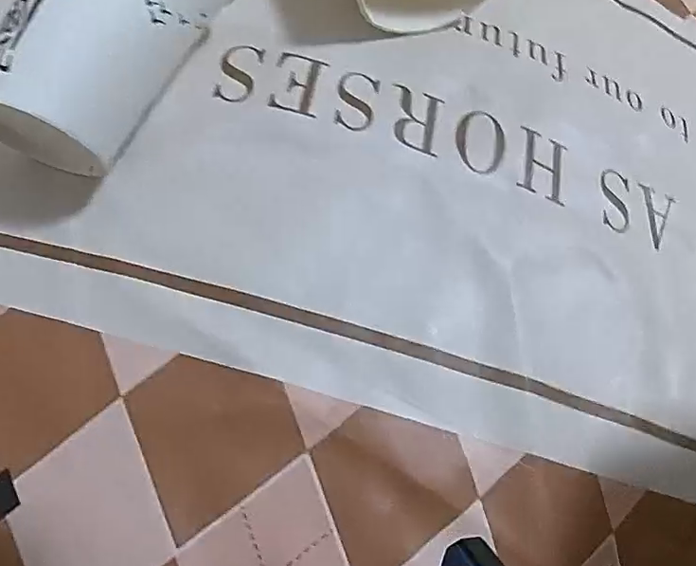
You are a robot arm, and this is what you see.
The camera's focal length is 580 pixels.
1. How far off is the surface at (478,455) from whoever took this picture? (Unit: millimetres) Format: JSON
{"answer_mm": 184}
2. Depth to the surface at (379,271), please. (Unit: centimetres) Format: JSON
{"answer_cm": 19.6}
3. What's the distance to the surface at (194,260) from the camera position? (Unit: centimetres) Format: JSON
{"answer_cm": 18.5}
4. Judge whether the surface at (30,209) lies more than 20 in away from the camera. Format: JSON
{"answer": false}
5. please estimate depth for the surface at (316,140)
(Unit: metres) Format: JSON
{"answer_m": 0.207}
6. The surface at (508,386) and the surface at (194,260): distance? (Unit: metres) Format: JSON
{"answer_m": 0.114}
